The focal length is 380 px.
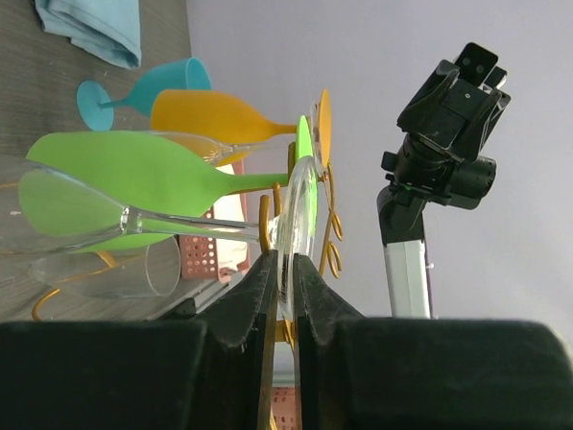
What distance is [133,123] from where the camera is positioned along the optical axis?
0.635m

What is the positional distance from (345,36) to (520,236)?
1.980 feet

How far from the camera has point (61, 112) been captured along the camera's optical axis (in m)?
0.481

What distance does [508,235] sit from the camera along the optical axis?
836 mm

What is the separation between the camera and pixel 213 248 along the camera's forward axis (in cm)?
74.8

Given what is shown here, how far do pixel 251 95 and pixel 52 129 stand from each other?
536mm

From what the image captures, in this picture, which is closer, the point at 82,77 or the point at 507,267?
the point at 82,77

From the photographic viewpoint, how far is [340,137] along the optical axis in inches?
35.06

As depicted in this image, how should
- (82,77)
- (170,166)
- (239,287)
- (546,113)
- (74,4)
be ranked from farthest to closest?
(546,113)
(82,77)
(74,4)
(170,166)
(239,287)

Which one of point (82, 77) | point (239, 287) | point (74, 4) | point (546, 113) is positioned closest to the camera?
point (239, 287)

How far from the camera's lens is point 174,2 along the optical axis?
0.819 m

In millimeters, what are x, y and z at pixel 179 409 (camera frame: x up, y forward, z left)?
(-17, 33, 10)

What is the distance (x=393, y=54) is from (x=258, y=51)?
317 mm

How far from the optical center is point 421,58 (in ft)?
2.748

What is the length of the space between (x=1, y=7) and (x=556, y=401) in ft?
1.838

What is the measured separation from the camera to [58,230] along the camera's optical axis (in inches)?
7.13

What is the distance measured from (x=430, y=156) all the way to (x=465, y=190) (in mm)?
73

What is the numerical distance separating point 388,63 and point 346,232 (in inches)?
15.82

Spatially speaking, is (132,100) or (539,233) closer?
(132,100)

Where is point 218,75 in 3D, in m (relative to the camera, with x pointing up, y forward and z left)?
(0.347, 0.932, 0.169)

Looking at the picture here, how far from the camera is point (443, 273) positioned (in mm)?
874

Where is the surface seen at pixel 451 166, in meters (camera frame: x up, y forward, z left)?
(0.061, 0.466, -0.206)

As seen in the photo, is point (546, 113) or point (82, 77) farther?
point (546, 113)
